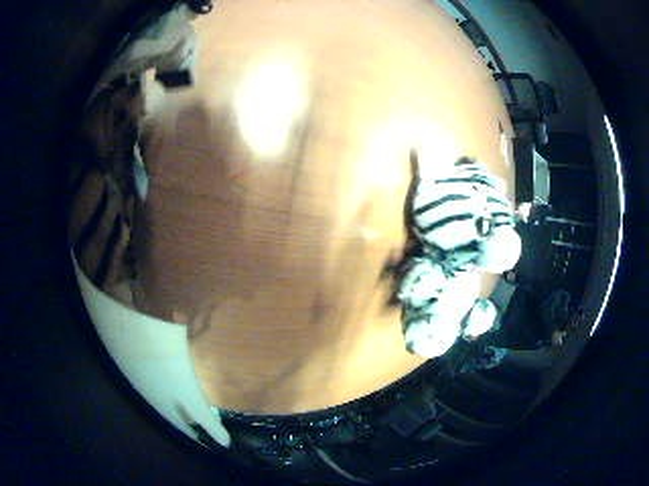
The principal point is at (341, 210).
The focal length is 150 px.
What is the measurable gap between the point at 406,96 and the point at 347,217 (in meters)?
0.123

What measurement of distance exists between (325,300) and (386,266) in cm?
5.5

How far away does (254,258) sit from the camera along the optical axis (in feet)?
0.240

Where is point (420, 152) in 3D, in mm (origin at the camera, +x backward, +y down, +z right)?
(-110, -43, 62)

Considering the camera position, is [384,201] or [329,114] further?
[384,201]

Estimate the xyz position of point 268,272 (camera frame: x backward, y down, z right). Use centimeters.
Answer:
(-7.7, 3.8, -4.4)

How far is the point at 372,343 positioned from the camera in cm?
12.2

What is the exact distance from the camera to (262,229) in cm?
7.4

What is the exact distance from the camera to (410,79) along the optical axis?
114mm

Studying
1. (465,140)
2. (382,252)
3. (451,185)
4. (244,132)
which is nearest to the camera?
(244,132)

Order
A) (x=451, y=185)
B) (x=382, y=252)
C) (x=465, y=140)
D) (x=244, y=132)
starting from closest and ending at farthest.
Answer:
(x=244, y=132) → (x=451, y=185) → (x=382, y=252) → (x=465, y=140)

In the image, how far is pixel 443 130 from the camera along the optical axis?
14.0cm

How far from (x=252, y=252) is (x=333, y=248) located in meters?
0.048

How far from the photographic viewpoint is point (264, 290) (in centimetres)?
7.6

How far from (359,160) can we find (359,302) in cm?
10.8

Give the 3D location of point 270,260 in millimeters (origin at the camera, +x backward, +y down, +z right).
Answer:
(-77, 30, -42)

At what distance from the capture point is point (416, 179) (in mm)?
117

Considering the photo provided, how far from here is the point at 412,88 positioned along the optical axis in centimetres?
11.5

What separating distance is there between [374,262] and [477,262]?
2.86 inches

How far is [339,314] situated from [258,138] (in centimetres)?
13.0

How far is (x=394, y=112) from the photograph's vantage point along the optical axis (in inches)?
4.18

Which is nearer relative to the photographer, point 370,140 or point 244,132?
point 244,132
